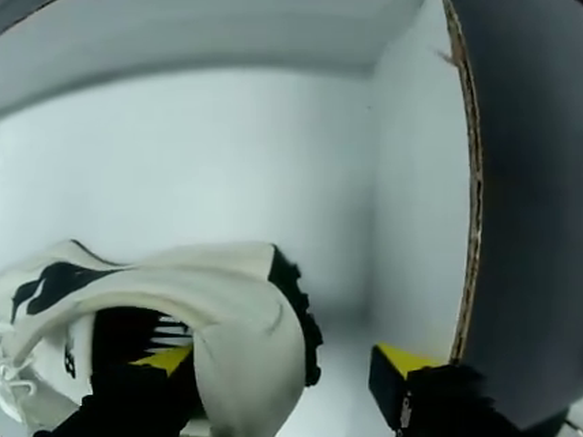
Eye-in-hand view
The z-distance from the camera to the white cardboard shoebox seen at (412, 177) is 12.4 cm.
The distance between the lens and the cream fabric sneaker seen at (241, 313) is 9.3 cm.
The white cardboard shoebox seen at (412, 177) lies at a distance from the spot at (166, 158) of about 14.9 cm.
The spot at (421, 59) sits 10.5 cm from the camera.
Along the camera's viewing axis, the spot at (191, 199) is 17.7 cm out.
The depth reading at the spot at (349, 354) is 17.7 cm.
